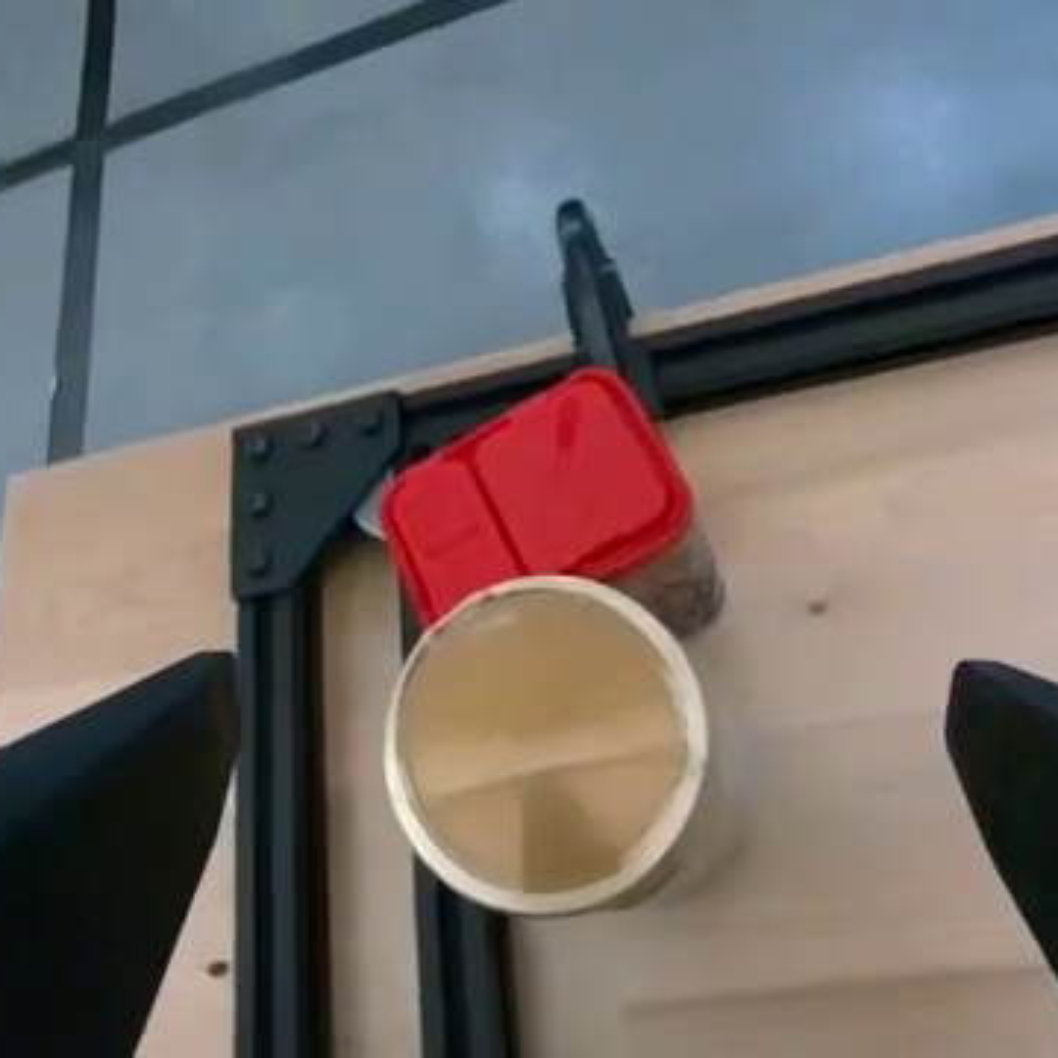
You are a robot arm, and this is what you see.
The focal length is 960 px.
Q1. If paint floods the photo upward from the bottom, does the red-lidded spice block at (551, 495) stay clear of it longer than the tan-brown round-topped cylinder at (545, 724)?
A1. yes

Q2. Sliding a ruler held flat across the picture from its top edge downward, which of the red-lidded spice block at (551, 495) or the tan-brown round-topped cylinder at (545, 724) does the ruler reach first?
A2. the red-lidded spice block

